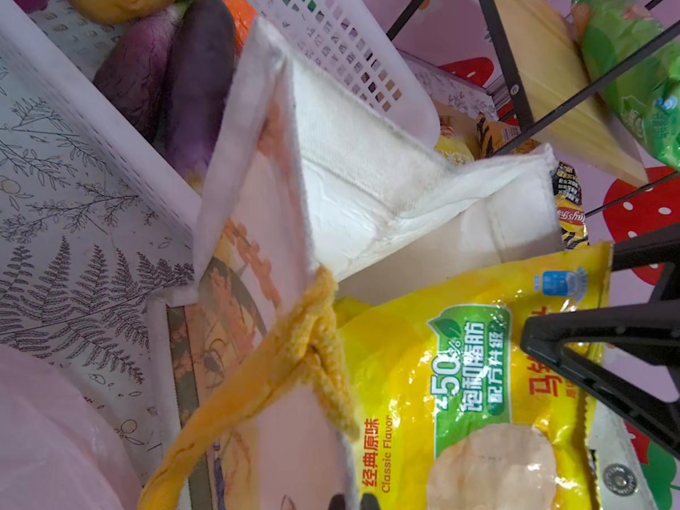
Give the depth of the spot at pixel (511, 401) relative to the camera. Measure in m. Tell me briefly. Close to 0.149 m.
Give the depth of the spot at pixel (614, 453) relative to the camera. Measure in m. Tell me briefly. Close to 0.170 m.
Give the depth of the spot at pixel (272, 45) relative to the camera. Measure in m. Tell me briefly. Close to 0.103 m.
